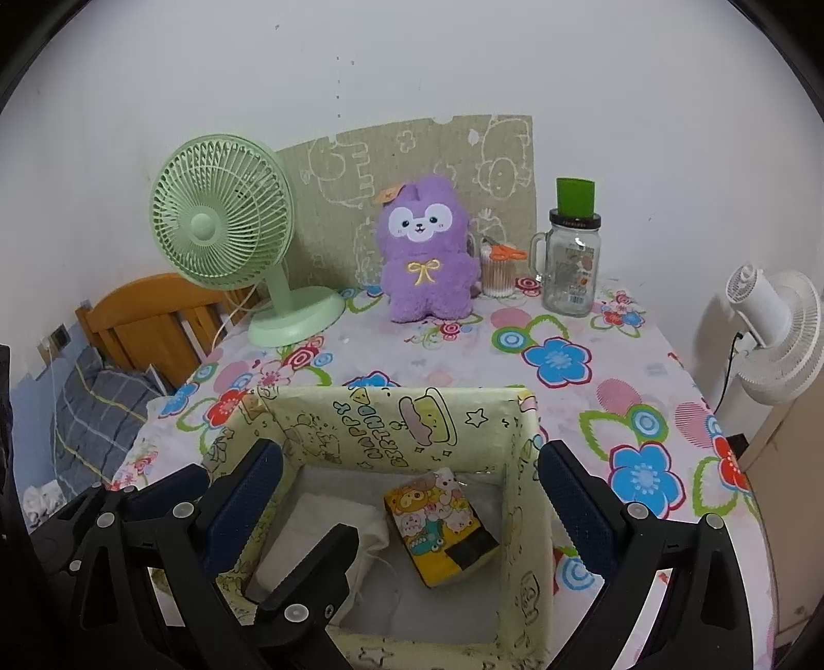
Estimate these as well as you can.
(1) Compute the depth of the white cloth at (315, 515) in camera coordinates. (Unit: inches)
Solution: 7.7 inches
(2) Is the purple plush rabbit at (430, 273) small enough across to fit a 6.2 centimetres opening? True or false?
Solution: false
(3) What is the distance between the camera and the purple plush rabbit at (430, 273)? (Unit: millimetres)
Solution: 410 millimetres
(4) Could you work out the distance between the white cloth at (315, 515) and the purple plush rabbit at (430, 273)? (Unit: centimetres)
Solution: 32.1 centimetres
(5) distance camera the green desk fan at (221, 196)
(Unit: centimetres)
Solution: 28.6 centimetres
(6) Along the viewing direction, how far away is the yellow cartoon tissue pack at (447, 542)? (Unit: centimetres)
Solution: 16.9 centimetres
